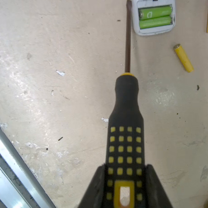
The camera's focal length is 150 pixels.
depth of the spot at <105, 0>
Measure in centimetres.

16.7cm

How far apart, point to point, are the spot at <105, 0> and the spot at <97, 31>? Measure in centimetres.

3.3cm

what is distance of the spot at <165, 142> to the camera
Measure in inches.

9.8in

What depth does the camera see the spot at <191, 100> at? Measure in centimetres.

23.4cm

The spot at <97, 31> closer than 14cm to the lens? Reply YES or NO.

NO

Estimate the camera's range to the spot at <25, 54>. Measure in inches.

6.8in

